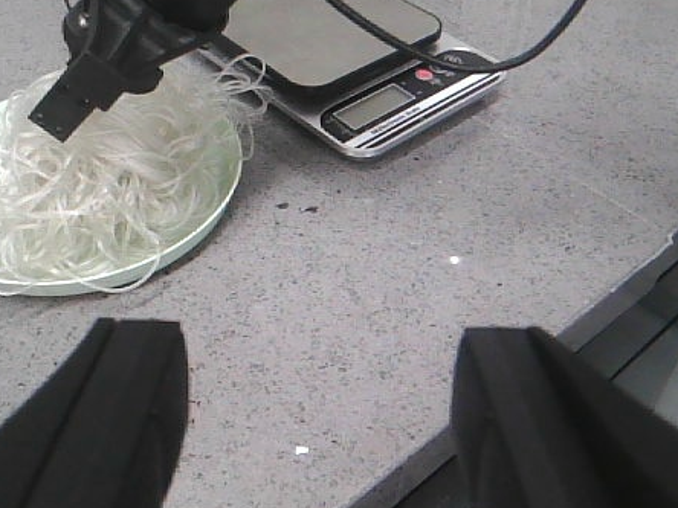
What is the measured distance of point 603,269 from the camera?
40.6 cm

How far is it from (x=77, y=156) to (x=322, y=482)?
0.641 feet

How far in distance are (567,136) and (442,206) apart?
113mm

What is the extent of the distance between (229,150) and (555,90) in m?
0.239

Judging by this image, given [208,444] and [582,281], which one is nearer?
[208,444]

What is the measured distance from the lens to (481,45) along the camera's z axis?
0.571 meters

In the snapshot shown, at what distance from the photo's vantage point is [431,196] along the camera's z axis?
446 mm

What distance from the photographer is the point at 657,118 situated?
1.651ft

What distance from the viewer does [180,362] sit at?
0.107 metres

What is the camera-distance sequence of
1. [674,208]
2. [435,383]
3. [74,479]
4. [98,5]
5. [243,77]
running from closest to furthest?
[74,479] < [98,5] < [435,383] < [674,208] < [243,77]

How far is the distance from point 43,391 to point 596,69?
0.529 metres

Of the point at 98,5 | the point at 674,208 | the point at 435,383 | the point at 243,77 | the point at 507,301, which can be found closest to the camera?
the point at 98,5

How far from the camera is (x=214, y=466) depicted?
325 millimetres

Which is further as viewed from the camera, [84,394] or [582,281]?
[582,281]

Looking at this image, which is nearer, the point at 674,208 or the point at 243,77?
the point at 674,208

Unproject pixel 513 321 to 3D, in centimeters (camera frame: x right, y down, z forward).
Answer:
(8.7, 3.3, 38.1)

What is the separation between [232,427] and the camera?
33.7 centimetres

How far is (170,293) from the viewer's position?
39.1 centimetres

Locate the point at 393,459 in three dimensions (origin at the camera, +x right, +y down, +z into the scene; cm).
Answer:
(2.3, 8.8, 32.8)

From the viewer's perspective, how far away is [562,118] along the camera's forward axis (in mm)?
502

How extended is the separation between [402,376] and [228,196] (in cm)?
13.9

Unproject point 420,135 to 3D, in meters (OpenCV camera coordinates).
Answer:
(0.054, -0.078, 0.488)

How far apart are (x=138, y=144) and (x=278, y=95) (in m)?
0.129
